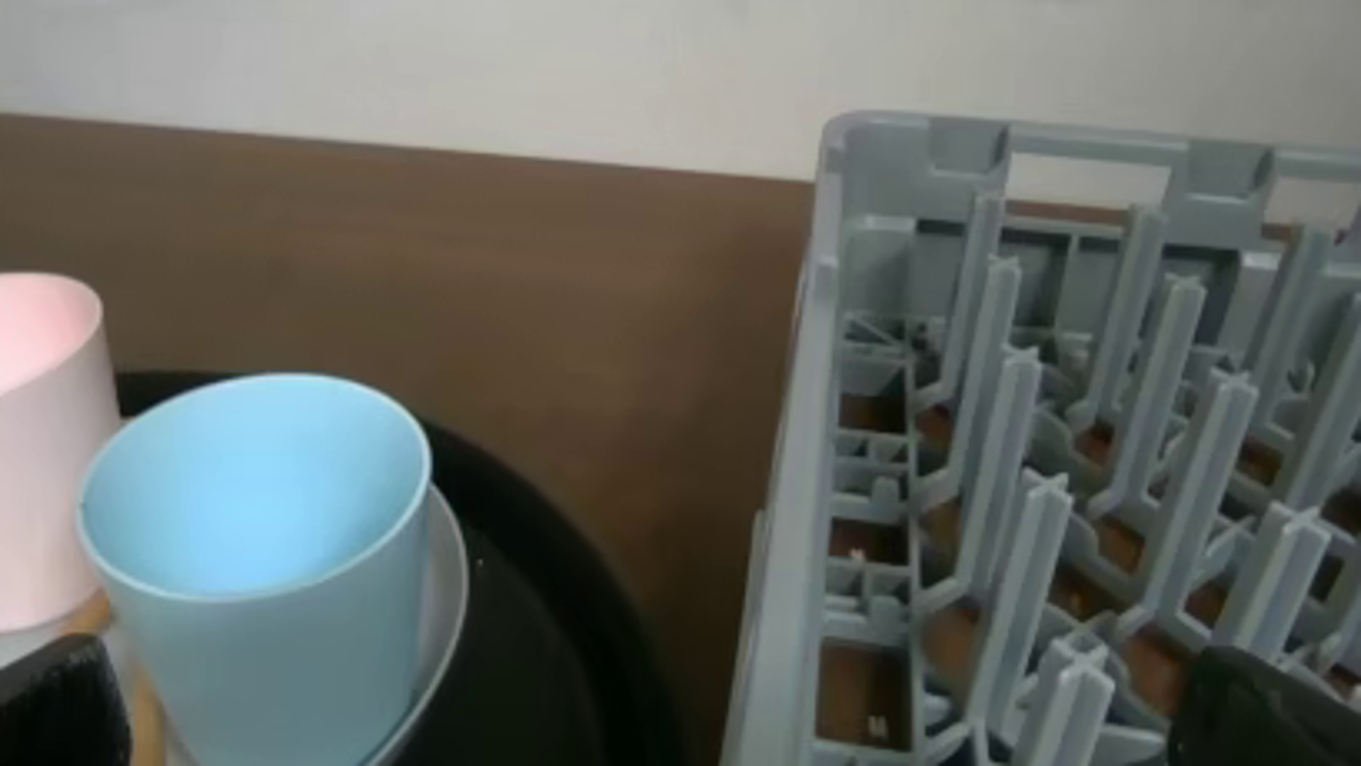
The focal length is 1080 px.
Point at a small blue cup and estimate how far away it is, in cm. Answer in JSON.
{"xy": [254, 497], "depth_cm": 27.8}
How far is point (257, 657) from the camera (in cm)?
22.2
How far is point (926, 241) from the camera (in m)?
0.44
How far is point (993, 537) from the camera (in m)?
0.31
